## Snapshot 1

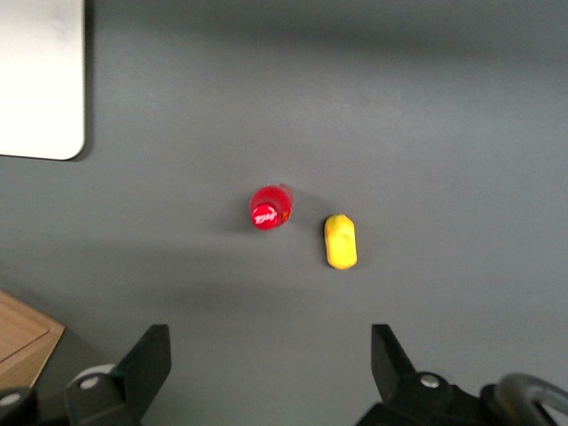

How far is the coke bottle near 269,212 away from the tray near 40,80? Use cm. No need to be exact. Just about 43 centimeters.
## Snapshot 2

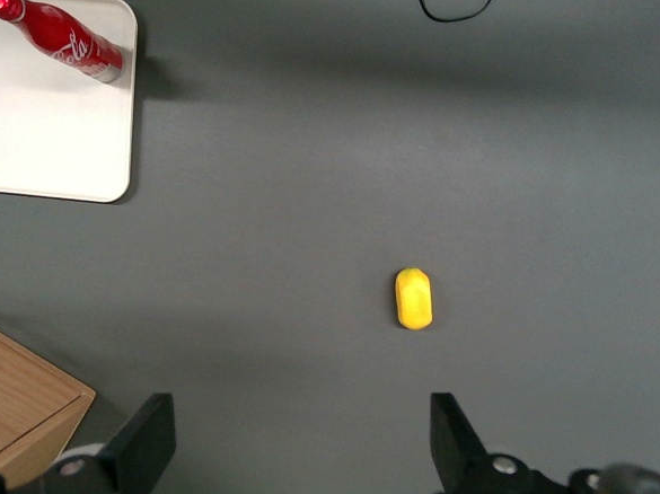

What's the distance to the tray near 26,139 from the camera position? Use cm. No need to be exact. It's roughly 58 centimeters from the lens.
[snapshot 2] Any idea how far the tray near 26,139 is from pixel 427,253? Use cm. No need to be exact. About 57 centimeters apart.
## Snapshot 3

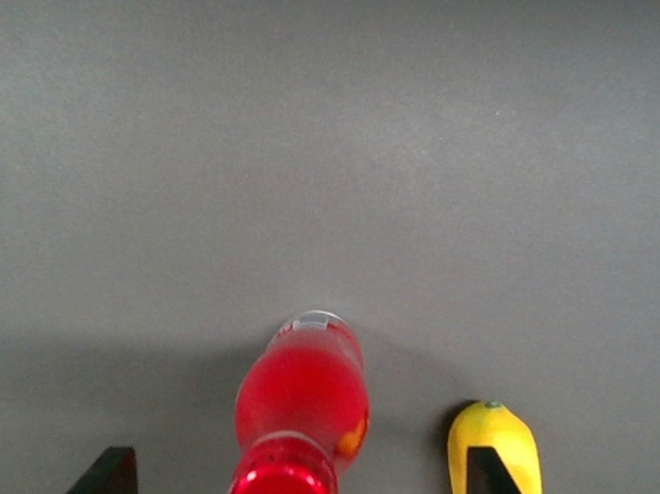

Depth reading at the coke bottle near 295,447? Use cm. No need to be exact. Estimated at 14 centimeters.
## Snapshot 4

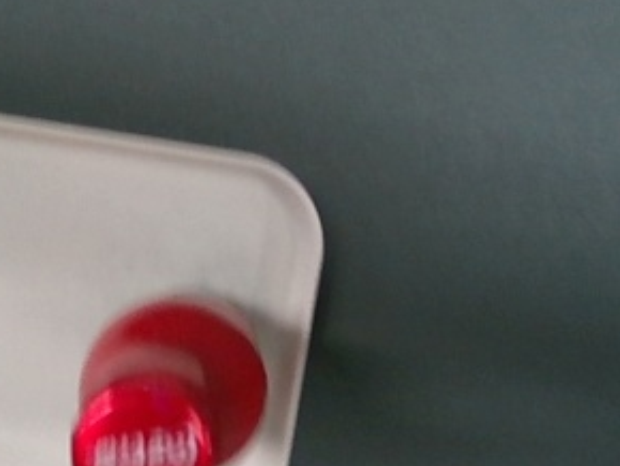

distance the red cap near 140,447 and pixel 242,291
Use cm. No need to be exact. Somewhere around 19 centimeters.
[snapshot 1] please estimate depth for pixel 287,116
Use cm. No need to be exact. Looks like 51 centimeters.
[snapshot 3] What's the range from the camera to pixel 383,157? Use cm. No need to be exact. About 32 centimeters from the camera.
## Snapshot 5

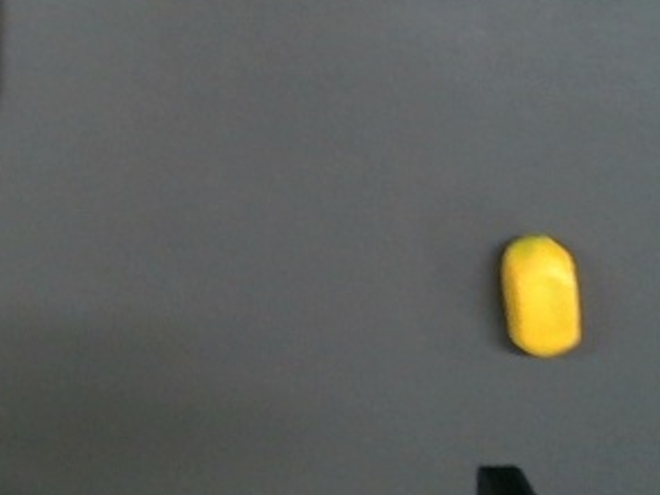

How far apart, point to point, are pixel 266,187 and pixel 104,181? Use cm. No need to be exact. Somewhere around 12 centimeters.
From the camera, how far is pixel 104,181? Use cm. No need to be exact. About 61 centimeters.
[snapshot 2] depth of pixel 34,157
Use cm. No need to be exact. Approximately 59 centimeters.
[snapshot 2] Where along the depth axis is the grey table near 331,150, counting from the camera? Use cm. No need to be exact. 58 centimeters or so.
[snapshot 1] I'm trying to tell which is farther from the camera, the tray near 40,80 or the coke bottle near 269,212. The tray, it's more distant.
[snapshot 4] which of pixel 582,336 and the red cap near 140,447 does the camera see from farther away It would be pixel 582,336.
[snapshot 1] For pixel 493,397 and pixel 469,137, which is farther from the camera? It's pixel 469,137.
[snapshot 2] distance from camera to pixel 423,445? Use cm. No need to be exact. It's about 62 centimeters away.
